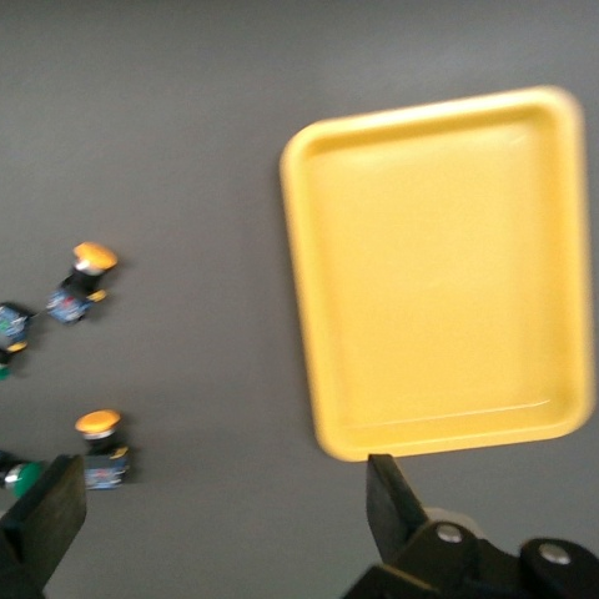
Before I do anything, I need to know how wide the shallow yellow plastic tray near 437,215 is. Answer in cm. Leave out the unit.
27.1
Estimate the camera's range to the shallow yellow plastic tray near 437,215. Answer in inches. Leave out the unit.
18.6
